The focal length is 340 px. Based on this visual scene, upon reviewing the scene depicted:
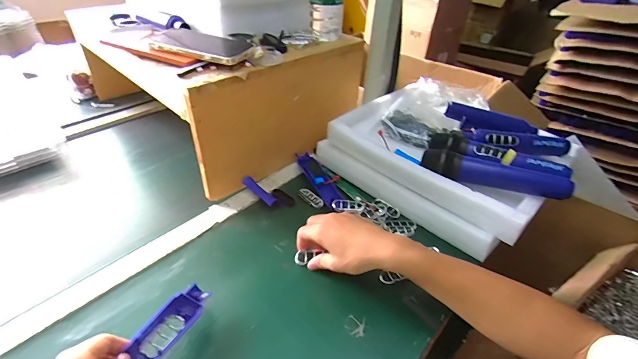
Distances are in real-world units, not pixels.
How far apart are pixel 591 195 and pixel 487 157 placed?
88.3cm

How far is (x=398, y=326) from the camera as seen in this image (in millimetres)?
421

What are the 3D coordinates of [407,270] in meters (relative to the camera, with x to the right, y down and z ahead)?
(0.103, 0.107, 0.399)

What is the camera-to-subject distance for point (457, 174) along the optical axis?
51.8 centimetres

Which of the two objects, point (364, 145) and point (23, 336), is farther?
point (364, 145)

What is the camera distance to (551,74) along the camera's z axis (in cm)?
150.4

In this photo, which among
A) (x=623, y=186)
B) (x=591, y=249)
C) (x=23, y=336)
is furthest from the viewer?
(x=623, y=186)

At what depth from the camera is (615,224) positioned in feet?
2.559

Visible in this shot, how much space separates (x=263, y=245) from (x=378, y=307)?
0.192m

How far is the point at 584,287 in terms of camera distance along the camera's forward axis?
0.706 meters

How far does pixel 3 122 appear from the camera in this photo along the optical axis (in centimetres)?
80.6

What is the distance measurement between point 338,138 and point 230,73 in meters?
0.218

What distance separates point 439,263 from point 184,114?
412 mm

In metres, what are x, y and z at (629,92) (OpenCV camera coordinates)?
(1.239, -0.347, 1.363)

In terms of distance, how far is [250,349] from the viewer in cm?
39.1

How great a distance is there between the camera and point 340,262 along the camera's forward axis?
425 millimetres

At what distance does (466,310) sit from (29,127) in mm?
997

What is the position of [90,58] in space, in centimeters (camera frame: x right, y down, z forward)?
(-55.8, -29.4, 83.2)

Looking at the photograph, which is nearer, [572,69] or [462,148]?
[462,148]

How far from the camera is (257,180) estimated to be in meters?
0.654

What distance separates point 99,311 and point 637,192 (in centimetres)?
206.0

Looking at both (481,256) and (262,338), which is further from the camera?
(481,256)

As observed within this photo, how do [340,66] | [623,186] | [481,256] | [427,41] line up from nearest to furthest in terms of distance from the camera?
[481,256] → [340,66] → [623,186] → [427,41]
